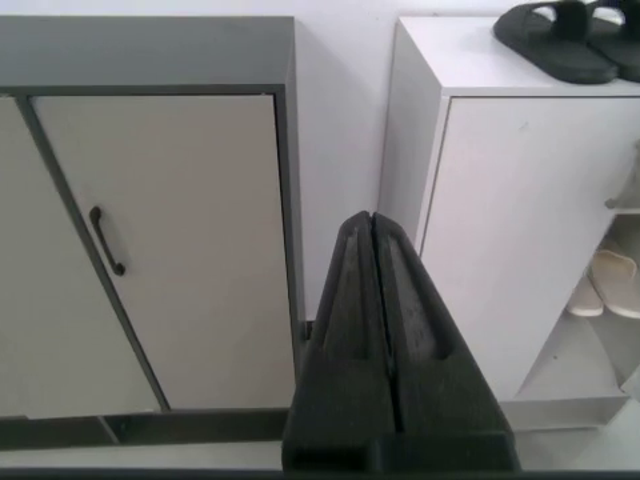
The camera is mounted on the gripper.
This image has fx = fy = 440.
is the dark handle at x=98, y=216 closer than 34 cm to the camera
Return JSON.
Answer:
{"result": false}
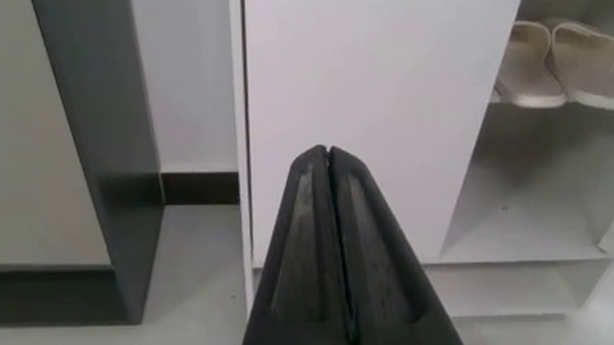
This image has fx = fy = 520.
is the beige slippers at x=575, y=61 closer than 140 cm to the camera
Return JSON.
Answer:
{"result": true}
